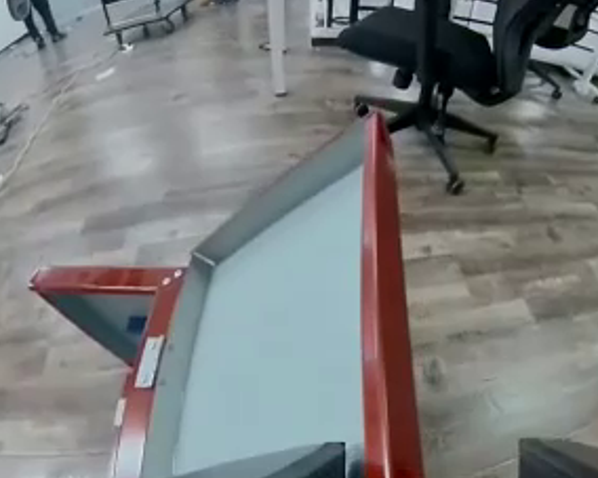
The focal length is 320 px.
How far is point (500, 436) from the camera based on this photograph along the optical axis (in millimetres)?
530

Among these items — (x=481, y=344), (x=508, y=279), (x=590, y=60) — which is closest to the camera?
(x=481, y=344)

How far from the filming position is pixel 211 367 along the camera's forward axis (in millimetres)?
174

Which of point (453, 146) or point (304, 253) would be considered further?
point (453, 146)

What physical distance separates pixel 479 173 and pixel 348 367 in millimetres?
1273

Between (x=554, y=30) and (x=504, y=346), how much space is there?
187.3 centimetres

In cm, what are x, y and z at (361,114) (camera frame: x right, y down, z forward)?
(25.6, -58.0, 146.2)

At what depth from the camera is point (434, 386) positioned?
0.646 metres

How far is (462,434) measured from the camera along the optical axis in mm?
559

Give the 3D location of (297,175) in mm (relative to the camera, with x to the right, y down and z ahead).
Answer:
(-1, -35, 186)

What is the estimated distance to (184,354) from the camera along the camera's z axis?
24.3 centimetres

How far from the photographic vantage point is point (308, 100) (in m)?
1.612

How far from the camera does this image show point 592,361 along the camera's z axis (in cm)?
57.4

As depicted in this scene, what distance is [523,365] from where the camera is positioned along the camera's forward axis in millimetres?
624

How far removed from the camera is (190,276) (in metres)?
0.281

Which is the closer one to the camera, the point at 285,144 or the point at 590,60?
the point at 285,144

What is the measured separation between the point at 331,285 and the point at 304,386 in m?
0.042

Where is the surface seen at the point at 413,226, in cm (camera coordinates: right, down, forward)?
(35.8, -4.8, 98.5)

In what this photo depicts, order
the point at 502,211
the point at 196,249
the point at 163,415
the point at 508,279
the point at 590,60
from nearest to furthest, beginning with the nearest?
the point at 163,415
the point at 196,249
the point at 508,279
the point at 502,211
the point at 590,60

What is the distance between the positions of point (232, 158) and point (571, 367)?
1382 mm

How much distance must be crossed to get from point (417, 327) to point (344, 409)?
0.730 metres

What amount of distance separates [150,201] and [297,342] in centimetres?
124.4

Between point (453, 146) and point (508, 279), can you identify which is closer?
point (508, 279)
